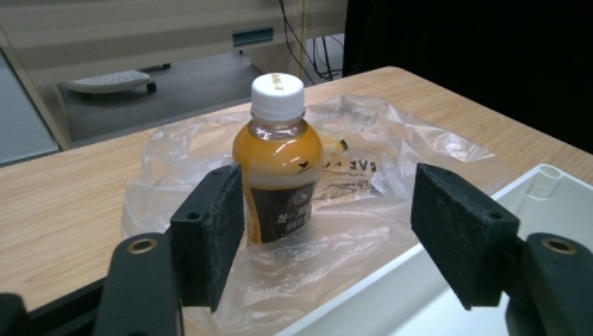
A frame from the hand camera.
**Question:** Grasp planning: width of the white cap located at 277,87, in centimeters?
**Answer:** 2.8

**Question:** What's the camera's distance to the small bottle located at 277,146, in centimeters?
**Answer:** 17.6

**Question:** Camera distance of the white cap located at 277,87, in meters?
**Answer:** 0.167

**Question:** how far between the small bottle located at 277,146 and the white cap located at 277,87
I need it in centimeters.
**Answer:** 3.3

